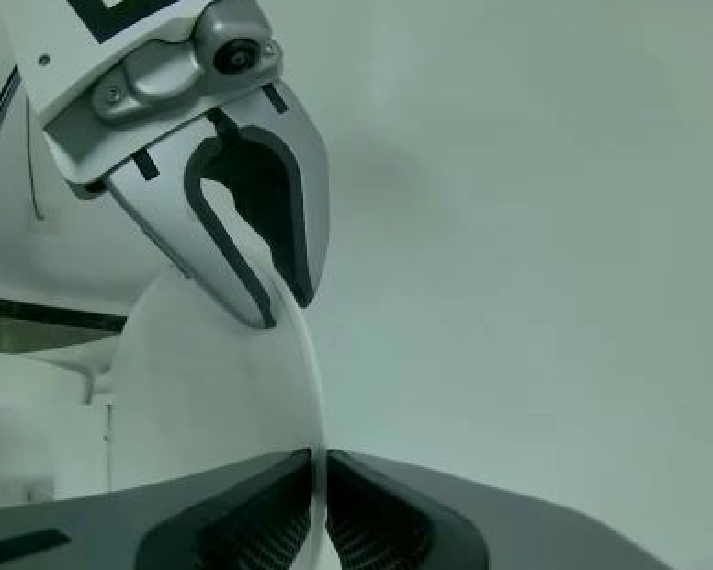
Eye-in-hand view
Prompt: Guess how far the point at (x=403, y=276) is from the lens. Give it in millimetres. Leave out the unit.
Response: 505

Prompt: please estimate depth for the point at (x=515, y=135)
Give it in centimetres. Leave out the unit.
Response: 41.7

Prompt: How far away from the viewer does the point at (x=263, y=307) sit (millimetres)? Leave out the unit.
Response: 126

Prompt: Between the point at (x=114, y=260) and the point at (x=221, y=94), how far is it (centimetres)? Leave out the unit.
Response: 76.6

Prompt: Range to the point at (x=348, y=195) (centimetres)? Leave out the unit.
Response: 64.5

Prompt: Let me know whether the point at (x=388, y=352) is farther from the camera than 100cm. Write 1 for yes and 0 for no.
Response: 0

